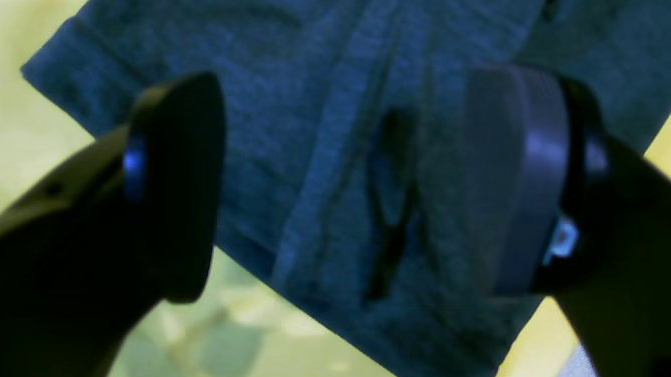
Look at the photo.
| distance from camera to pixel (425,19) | 168 mm |
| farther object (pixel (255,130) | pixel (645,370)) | pixel (255,130) |
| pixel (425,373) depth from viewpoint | 196 mm |
